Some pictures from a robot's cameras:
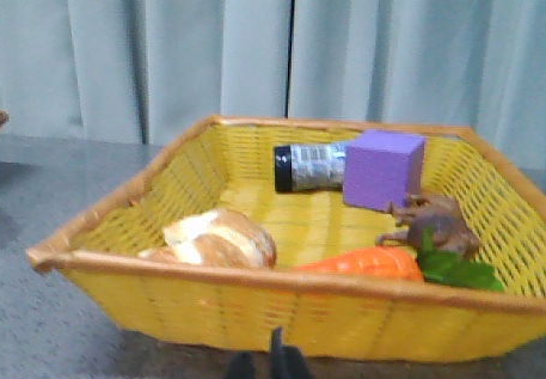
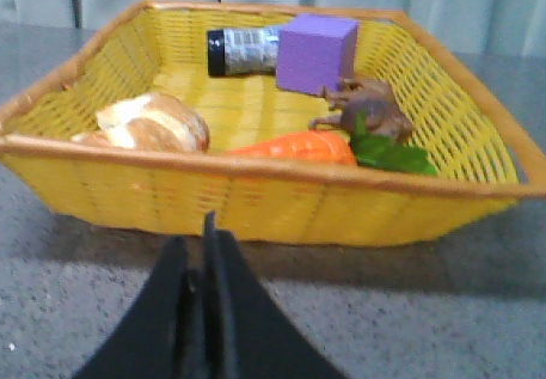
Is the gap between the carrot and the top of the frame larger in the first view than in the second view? yes
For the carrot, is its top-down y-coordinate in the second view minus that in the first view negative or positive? negative
